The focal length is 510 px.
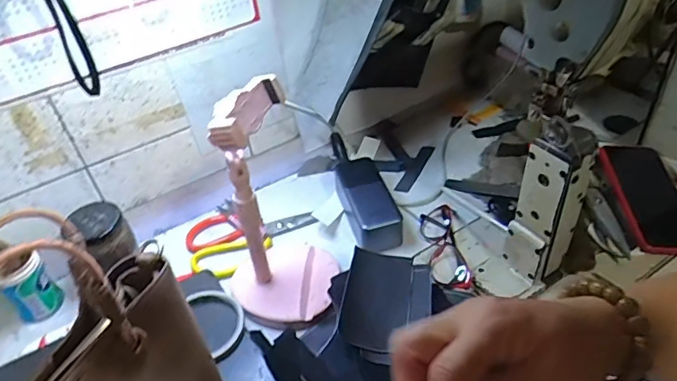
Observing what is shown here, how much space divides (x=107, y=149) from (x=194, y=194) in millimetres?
136

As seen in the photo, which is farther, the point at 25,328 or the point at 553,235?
the point at 25,328

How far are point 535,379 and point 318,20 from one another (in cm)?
50.6

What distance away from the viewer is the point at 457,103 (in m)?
0.815

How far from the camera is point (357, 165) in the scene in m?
0.679

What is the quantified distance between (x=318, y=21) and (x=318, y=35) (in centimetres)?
1.7

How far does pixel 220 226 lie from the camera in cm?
67.4

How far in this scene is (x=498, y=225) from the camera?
626 mm

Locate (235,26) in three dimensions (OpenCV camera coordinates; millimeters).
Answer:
(-123, -197, 610)

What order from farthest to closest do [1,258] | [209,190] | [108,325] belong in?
[209,190] > [108,325] > [1,258]

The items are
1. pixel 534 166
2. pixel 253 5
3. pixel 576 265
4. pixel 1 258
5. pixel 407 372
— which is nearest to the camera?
pixel 407 372

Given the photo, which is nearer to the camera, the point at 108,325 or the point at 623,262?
the point at 108,325

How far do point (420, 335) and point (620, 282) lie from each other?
1.346ft

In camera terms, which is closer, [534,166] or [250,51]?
[534,166]

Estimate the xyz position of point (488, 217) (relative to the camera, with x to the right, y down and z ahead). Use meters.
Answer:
(0.188, 0.034, 0.639)

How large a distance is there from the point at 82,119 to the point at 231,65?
0.182 m

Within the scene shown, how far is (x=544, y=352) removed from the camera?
238mm

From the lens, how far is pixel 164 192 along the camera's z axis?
2.235ft

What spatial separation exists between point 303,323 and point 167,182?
275 millimetres

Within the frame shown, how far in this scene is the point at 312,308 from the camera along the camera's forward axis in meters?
0.555

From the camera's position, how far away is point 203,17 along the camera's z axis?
0.587 m

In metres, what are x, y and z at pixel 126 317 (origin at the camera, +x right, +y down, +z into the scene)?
(-0.148, 0.088, 0.355)

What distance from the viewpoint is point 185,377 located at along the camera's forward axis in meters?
0.395
